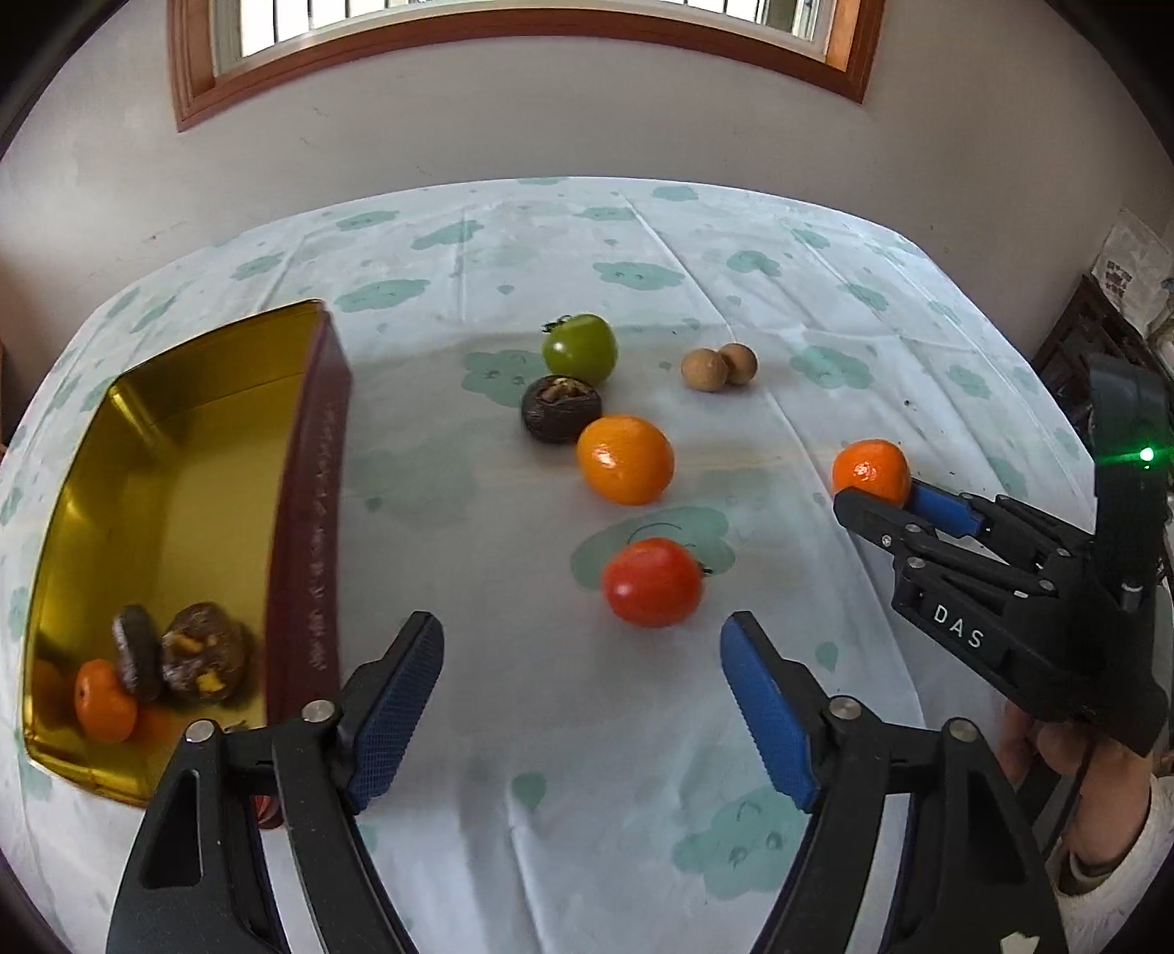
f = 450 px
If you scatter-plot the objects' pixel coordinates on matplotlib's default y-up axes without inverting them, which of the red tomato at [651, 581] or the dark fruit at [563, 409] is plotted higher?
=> the red tomato
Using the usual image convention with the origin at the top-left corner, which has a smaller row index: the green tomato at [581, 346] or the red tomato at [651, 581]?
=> the green tomato
